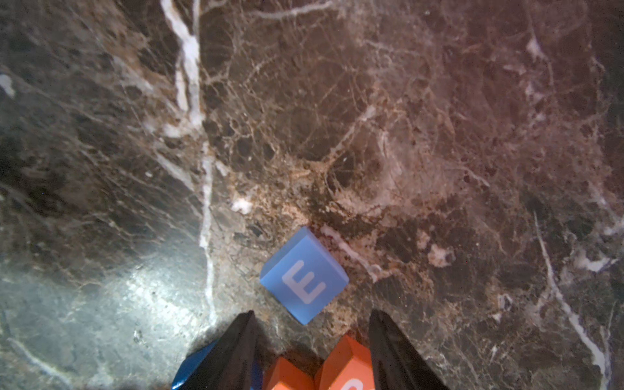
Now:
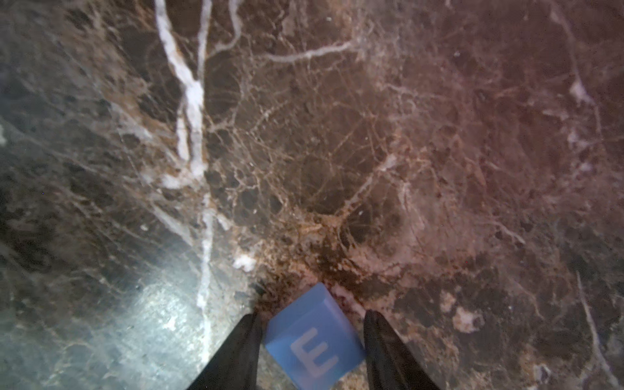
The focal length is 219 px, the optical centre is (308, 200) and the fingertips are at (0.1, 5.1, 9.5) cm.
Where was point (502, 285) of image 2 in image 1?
[470, 224]
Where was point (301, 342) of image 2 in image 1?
[291, 273]
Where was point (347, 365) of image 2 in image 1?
[334, 291]
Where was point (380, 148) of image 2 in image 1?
[361, 99]
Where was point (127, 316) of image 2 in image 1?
[136, 256]
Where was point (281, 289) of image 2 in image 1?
[275, 230]
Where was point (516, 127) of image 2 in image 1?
[481, 81]
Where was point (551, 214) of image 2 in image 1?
[511, 160]
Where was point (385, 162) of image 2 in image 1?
[366, 113]
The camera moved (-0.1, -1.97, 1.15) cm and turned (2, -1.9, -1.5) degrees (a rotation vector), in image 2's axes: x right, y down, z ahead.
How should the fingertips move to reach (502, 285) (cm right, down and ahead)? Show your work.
Match in image 1: (470, 224)
Lens distortion: small
Corrected for the turn = (470, 224) rotated by (-2, 1.9, 1.5) degrees = (482, 237)
Disparity in y = 237 - 285 = -48 px
Pixels from centre = 237 - 200 = 37 px
Depth = (focal length * move down - pixels from centre * move ahead) / disparity = (219 * (-1.97) - 37 * 1.15) / (-48) = (-431.43 - 42.55) / (-48) = -473.98 / (-48) = 9.9 cm
Right of the camera ~ 8.8 cm
Down from the camera ~ 3.6 cm
From the fingertips = (right, down, depth) - fingertips = (8.8, 3.6, 9.9) - (0.1, 5.1, 9.5) = (8.7, -1.5, 0.4) cm
Between the fingers? no
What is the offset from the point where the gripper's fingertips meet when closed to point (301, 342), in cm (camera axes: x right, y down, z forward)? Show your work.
Match in image 1: (291, 273)
Lens distortion: small
Corrected for the turn = (291, 273) rotated by (-2, 1.9, 1.5) degrees = (296, 281)
Disparity in y = 281 - 342 = -61 px
Pixels from centre = 281 - 200 = 81 px
Depth = (focal length * move down - pixels from centre * move ahead) / disparity = (219 * (-1.97) - 81 * 1.15) / (-61) = (-431.43 - 93.15) / (-61) = -524.58 / (-61) = 8.6 cm
Right of the camera ~ -0.3 cm
Down from the camera ~ 5.2 cm
From the fingertips = (right, down, depth) - fingertips = (-0.3, 5.2, 8.6) - (0.1, 5.1, 9.5) = (-0.4, 0.1, -0.9) cm
Between the fingers? yes
